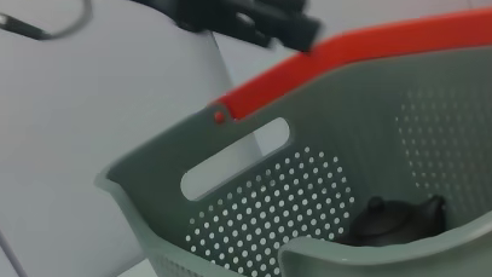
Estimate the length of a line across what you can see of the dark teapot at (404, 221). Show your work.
Physical size ≈ 7.5 cm
Edge pixels: (352, 221), (445, 221)
Size in the image = 445 - 352 = 93 px
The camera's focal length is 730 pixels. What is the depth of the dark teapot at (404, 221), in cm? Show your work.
Depth = focal length · physical size / size in the image = 730 · 7.5 / 93 = 58.9 cm
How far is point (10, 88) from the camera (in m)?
0.778
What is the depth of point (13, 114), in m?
0.785
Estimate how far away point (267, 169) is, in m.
0.621
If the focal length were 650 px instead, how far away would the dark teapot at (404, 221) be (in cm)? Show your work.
Depth = focal length · physical size / size in the image = 650 · 7.5 / 93 = 52.4 cm
